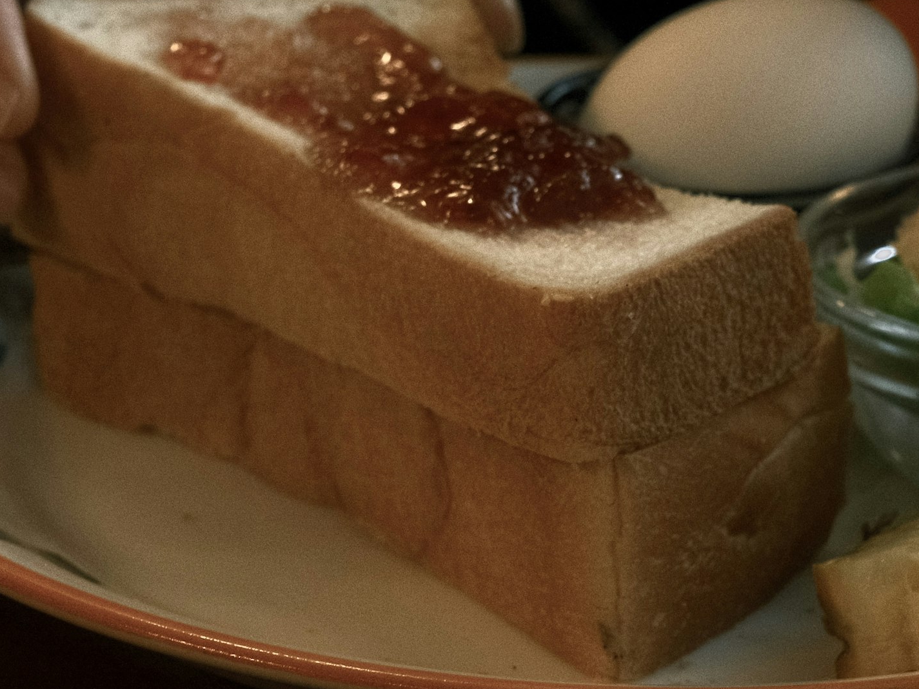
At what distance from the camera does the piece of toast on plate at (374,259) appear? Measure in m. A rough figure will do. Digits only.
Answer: 0.39
